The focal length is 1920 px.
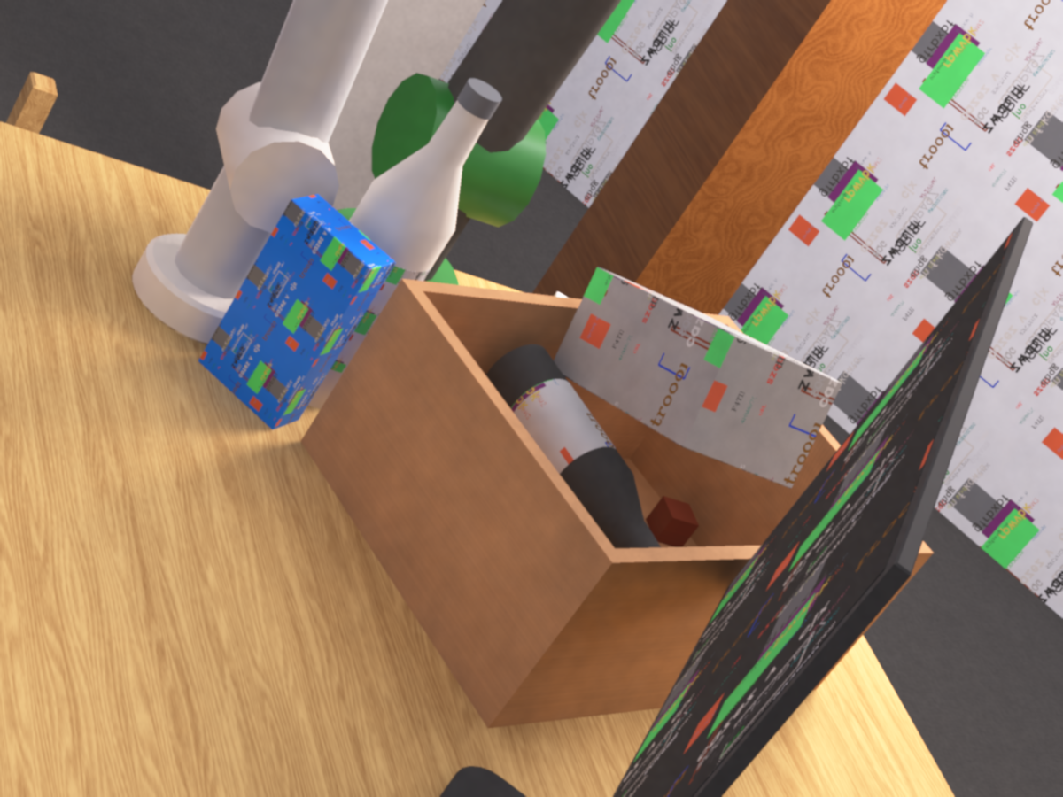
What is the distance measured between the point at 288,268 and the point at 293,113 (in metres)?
0.12

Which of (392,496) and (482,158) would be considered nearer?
(392,496)

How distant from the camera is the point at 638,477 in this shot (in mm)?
1785

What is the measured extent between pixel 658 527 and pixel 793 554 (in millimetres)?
578

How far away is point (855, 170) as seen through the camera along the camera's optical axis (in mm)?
4237

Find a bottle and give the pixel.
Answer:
[572, 443]

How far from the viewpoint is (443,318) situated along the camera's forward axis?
4.919ft

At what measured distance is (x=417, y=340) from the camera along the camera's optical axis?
56.85 inches

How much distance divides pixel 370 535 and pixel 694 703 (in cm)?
45.8

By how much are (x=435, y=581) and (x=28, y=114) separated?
165.4cm

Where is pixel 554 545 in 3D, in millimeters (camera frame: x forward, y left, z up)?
(1337, -16, -103)

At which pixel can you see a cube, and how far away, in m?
(671,522), 1.699 m

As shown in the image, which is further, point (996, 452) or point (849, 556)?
point (996, 452)

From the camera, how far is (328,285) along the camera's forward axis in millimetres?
1471

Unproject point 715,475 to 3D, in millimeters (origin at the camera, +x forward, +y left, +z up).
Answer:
(1733, -166, -69)

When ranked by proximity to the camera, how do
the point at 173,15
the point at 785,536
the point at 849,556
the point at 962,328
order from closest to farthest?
the point at 849,556, the point at 962,328, the point at 785,536, the point at 173,15

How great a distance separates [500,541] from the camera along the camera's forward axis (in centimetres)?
137.4

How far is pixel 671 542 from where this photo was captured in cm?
171.5

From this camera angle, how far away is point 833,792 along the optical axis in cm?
155.2
